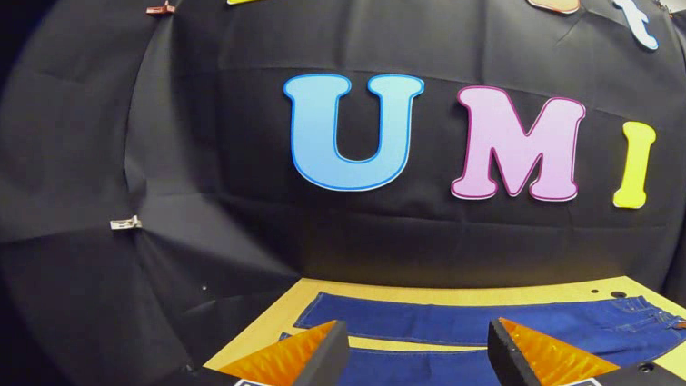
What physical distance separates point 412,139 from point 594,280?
2.753 feet

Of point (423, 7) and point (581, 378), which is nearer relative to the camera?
point (581, 378)

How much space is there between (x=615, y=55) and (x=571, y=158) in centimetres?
47.3

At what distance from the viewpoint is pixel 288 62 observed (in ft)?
2.251

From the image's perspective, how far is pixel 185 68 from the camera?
0.750 m

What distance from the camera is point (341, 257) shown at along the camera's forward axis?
0.800m

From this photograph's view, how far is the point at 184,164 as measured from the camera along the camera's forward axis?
31.99 inches

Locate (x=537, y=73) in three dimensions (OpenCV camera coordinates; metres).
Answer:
(0.497, -0.375, 0.586)

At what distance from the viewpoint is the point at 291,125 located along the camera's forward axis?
72.1cm

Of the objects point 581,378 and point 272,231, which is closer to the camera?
point 581,378

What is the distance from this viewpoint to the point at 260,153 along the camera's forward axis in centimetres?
75.8

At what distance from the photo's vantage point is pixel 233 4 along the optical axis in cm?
71.3

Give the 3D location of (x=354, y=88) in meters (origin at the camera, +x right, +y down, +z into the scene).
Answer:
(0.018, -0.291, 0.678)

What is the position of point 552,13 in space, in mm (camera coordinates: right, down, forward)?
(593, -650, 553)

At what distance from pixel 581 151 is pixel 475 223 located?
39.9 cm

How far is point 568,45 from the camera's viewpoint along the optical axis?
1.814ft

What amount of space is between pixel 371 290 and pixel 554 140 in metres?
0.715

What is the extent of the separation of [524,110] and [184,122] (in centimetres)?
97.2

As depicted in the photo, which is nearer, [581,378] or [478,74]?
[581,378]

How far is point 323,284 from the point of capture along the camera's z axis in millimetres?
854

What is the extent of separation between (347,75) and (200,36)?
0.553 m
